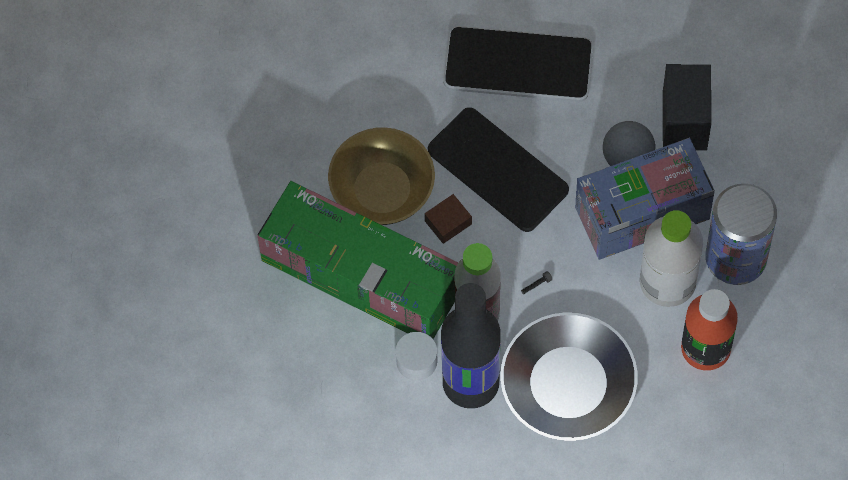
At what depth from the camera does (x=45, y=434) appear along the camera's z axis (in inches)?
122.06

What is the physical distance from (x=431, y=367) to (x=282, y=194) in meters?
0.241

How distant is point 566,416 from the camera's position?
309.5 centimetres

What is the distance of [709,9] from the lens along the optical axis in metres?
3.289

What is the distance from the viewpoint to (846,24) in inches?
129.08

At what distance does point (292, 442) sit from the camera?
3092 millimetres

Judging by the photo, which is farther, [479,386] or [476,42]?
[476,42]

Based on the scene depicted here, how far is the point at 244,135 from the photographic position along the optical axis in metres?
3.236

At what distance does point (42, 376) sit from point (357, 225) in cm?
36.8

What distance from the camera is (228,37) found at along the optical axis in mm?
3285

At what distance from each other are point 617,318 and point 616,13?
365 millimetres

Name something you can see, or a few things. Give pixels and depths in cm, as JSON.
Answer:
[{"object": "block", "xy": [448, 218], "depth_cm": 316.9}]

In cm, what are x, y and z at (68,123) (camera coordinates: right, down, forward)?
(-38.8, -12.7, 324.5)

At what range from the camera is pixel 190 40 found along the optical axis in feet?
10.775

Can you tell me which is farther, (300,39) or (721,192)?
(300,39)

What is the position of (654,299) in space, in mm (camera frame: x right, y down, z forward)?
(244, 63, 3140)

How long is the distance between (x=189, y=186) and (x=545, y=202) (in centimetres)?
38.5
